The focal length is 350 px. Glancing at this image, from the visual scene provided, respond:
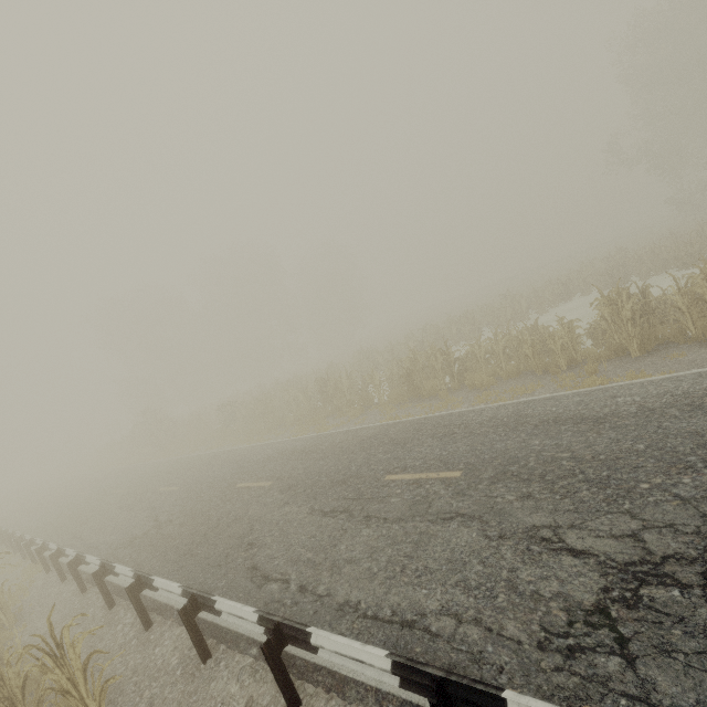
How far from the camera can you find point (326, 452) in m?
11.1

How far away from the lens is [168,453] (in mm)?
24531

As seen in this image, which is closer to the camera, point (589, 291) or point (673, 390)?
point (673, 390)

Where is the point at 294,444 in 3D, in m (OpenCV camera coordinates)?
(-2.26, 3.49, 13.55)

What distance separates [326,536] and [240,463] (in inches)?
328

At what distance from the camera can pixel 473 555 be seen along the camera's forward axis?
186 inches

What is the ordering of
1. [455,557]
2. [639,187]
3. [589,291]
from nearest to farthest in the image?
[455,557] → [589,291] → [639,187]

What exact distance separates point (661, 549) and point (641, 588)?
564 millimetres

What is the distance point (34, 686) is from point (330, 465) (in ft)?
21.7

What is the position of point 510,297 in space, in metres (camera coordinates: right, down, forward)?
(10.46, -3.71, 23.48)

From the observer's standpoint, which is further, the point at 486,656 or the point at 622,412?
the point at 622,412

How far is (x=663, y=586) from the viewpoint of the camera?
3.42m

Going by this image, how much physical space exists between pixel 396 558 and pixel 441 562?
74 cm

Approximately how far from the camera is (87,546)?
38.1 ft

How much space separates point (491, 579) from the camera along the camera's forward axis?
4.27m

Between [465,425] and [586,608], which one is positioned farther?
[465,425]

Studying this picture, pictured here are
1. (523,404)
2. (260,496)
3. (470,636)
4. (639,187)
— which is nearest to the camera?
(470,636)

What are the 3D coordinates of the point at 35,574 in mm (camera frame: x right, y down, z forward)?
(-10304, 7186, 11469)

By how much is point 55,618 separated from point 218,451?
10.1 meters

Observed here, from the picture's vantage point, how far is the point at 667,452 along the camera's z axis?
200 inches

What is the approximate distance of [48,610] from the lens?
8711mm
